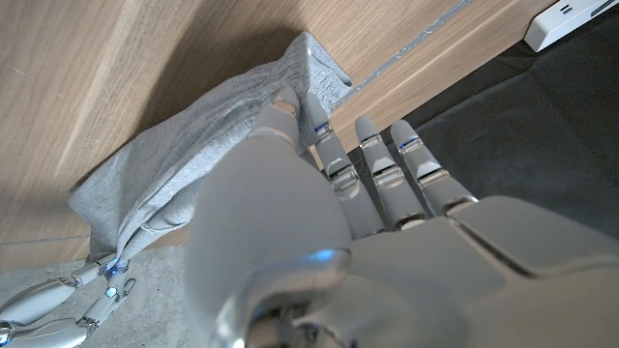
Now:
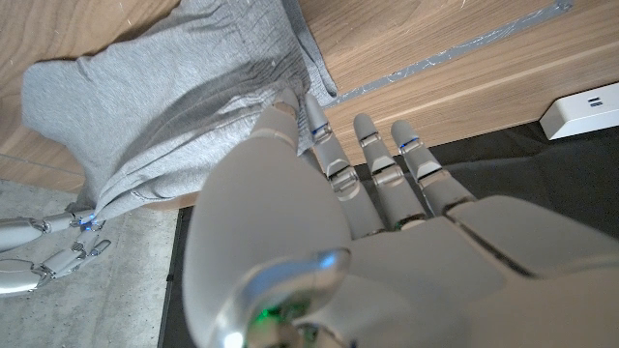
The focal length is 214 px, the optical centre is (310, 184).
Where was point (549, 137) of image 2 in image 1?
[536, 50]
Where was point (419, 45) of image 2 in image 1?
[417, 23]
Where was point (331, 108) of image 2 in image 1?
[353, 96]
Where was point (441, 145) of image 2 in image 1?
[446, 89]
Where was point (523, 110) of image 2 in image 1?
[508, 36]
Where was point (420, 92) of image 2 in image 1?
[422, 56]
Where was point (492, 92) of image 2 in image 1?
[480, 33]
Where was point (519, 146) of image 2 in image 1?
[513, 66]
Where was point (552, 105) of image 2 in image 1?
[531, 24]
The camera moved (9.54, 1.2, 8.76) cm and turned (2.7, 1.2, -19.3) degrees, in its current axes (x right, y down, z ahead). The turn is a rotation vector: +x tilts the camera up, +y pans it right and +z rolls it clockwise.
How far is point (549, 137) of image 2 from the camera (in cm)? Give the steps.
Same point in image 1: (536, 50)
Lens distortion: small, but non-square pixels can throw off triangulation
Depth ≈ 42.9 cm
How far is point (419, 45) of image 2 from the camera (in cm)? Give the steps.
Same point in image 1: (417, 23)
Lens distortion: small, but non-square pixels can throw off triangulation
Depth ≈ 28.5 cm
